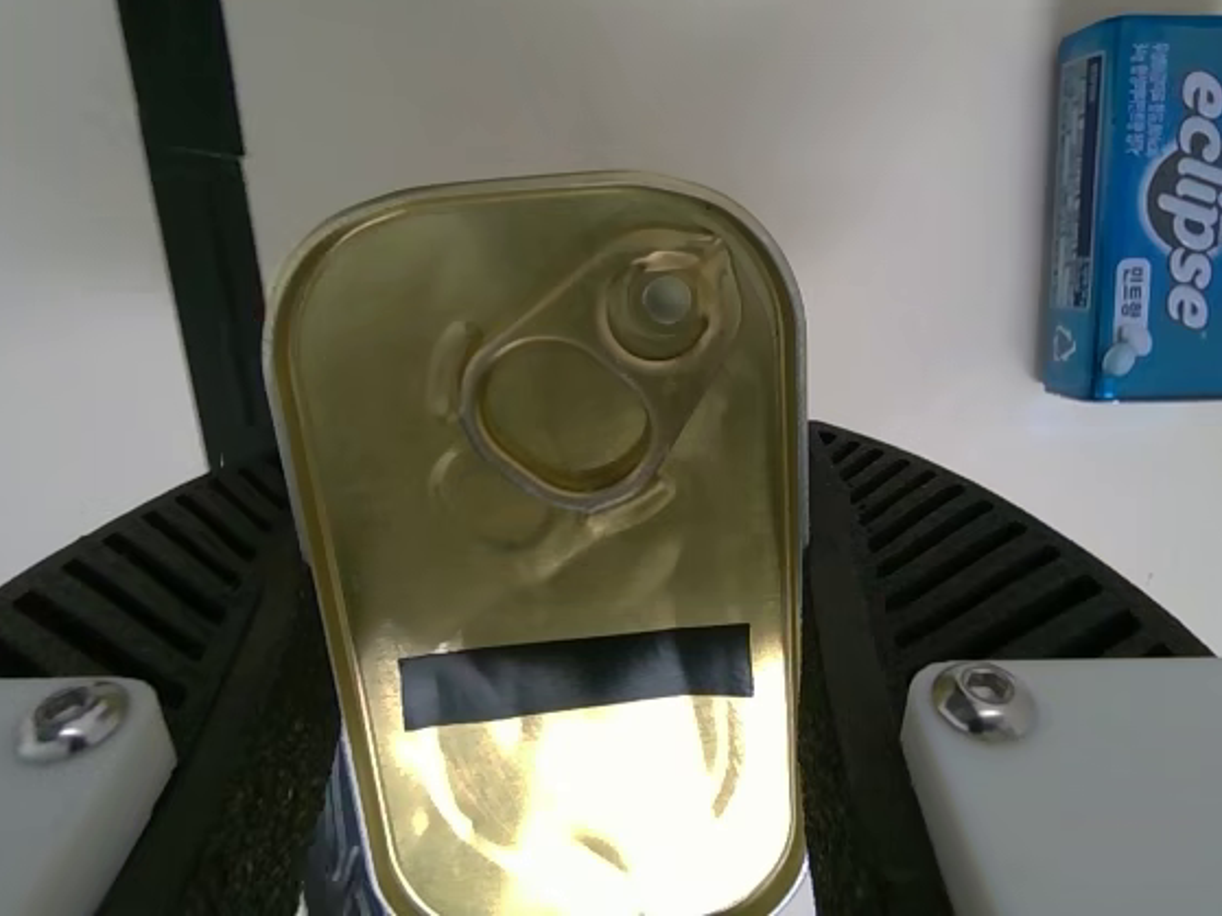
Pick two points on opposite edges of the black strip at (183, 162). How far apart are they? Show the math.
Actual size ≈ 1.9 cm
Endpoints: (148, 169), (243, 152)
Size in pixels = sqrt((243 - 148)^2 + (169 - 152)^2) = 97 px
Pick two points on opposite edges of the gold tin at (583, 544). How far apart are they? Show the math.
Actual size ≈ 5.3 cm
Endpoints: (302, 544), (803, 544)
Size in pixels = 803 - 302 = 501 px
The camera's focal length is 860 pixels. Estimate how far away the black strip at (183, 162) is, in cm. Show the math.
Distance from the camera = focal length * actual size / size in pixels = 860 * 1.9 / 97 = 16.8 cm
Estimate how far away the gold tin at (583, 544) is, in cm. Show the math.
Distance from the camera = focal length * actual size / size in pixels = 860 * 5.3 / 501 = 9.1 cm
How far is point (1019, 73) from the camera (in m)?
0.19
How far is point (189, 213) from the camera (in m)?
0.17
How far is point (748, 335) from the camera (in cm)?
8.9
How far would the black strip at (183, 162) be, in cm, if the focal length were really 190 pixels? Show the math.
Distance from the camera = focal length * actual size / size in pixels = 190 * 1.9 / 97 = 3.7 cm
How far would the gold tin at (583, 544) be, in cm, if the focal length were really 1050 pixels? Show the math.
Distance from the camera = focal length * actual size / size in pixels = 1050 * 5.3 / 501 = 11.1 cm
